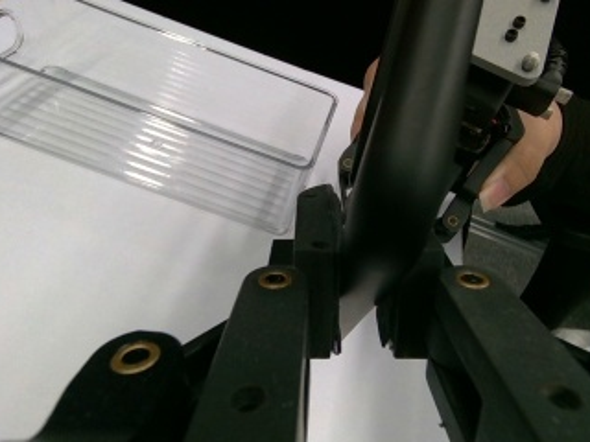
The distance between the lens and pixel (83, 413) is 0.052 m.
Subtracting the depth of pixel (205, 420) from that of pixel (35, 225) gives 0.227 m.
The photo places pixel (253, 67) at a depth of 0.451 m.
How much farther pixel (332, 107) is than pixel (137, 262) from the camera: 0.140 m.
Judging by eye, pixel (456, 398) is 0.071 m from the camera.
